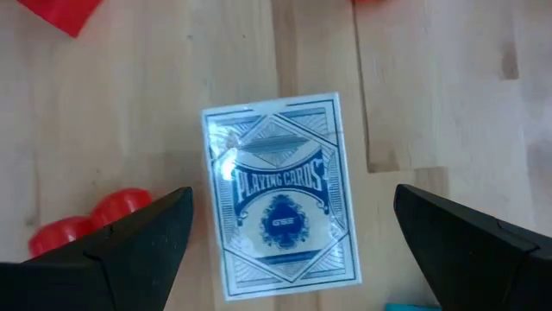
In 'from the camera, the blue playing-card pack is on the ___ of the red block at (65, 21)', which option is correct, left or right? Right
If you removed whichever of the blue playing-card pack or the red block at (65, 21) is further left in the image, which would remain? The blue playing-card pack
